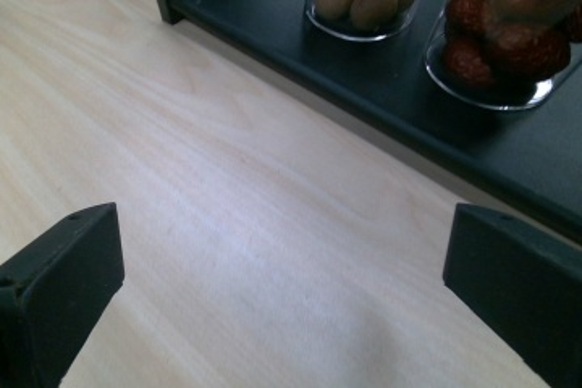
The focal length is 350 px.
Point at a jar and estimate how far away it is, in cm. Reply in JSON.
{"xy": [359, 20], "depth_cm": 18.7}
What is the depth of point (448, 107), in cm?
16.8
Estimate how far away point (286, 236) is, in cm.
14.6
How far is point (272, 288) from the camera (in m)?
0.135
